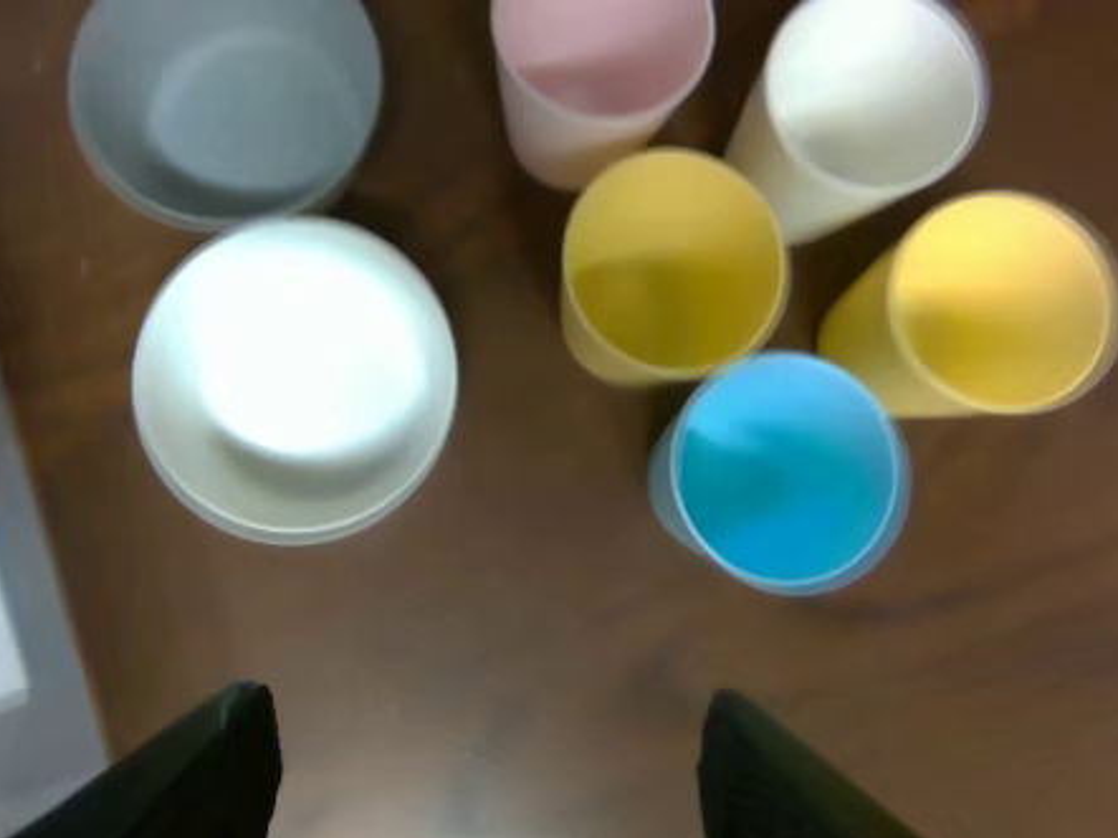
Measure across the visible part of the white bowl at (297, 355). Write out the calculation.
Actual size: about 12.0 cm
Edge pixels: (295, 218), (295, 543)
Apparent size = 543 - 218 = 325 px
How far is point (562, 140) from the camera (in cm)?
29.8
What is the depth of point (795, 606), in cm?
34.4
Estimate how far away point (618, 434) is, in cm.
35.0
